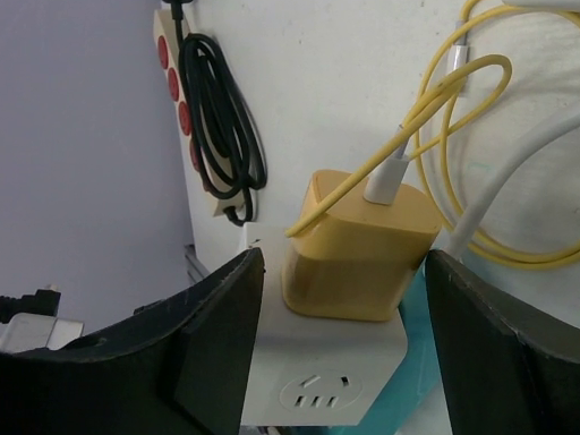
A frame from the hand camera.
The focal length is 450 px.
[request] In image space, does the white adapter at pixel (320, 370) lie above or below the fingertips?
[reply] Below.
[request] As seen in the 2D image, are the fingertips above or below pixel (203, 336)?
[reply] Above.
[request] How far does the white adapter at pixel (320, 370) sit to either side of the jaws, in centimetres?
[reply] Left 0.8 centimetres.
